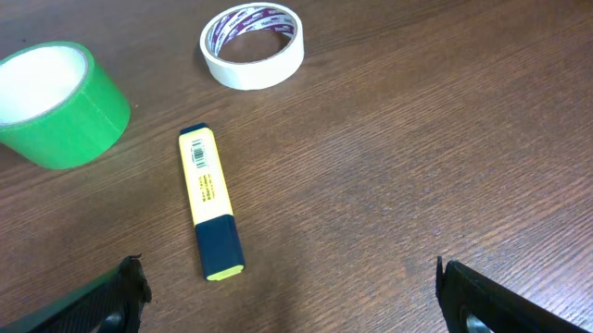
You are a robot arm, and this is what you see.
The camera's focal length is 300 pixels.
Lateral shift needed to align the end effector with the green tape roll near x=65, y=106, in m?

Left: 0.154m.

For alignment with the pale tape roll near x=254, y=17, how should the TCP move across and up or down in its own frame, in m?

Left: 0.040m, up: 0.082m.

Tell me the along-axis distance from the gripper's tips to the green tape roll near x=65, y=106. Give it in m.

0.125m.

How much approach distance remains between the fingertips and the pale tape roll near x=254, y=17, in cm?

25.1cm.

